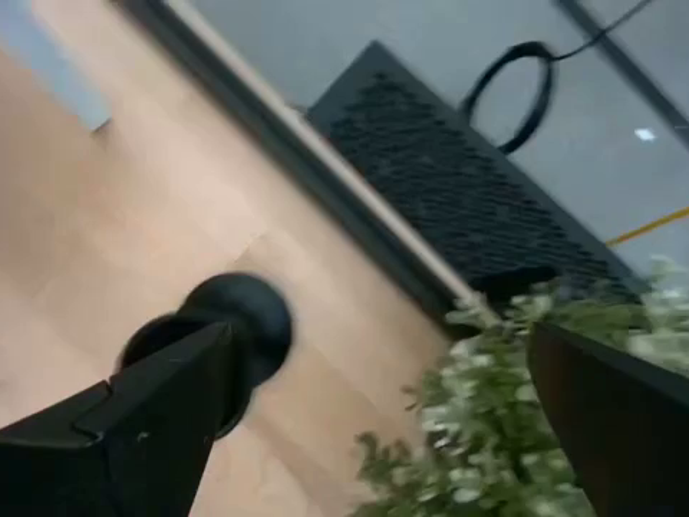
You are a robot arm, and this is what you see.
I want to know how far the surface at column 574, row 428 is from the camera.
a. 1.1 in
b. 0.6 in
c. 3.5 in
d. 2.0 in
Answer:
c
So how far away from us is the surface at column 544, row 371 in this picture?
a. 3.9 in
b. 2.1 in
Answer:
a
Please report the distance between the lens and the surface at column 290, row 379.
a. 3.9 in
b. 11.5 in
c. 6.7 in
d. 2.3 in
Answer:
b
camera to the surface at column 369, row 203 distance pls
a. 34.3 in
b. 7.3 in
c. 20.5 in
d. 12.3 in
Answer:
d
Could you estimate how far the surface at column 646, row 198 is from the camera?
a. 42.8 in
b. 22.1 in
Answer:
a
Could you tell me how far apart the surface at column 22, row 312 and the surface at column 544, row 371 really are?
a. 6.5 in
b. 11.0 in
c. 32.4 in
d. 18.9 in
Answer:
b
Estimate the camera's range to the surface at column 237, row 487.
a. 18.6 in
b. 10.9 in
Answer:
b
